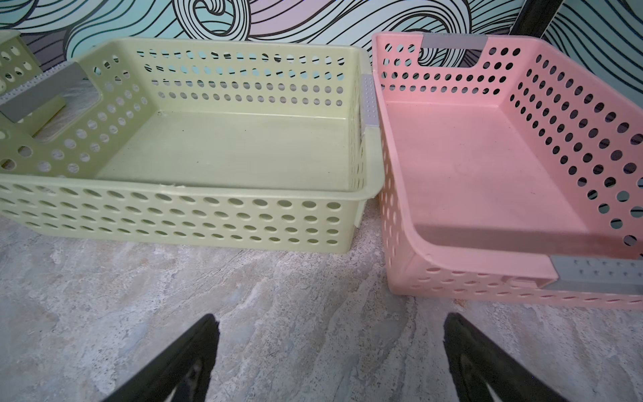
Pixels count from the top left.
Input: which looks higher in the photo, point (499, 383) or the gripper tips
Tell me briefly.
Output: In the photo, the gripper tips appear higher than point (499, 383).
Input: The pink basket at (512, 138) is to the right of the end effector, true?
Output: Yes
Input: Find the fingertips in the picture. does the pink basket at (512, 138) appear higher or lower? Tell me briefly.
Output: In the picture, the pink basket at (512, 138) appears higher than the fingertips.
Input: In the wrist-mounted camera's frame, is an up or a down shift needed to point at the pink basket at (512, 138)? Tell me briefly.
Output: Up, toward the pink basket at (512, 138).
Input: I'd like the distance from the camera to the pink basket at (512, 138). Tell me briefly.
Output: Looks like 0.288 m.
